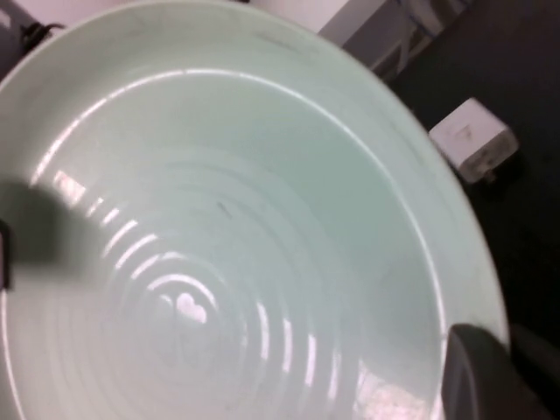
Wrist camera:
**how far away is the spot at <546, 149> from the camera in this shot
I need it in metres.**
0.415 metres.

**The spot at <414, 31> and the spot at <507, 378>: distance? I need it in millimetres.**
564 millimetres.

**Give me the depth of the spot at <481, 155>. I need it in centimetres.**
42.3 centimetres.

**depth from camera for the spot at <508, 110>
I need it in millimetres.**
455 millimetres.

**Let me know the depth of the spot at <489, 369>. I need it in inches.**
3.7 inches.

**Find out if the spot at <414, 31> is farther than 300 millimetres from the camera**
Yes.

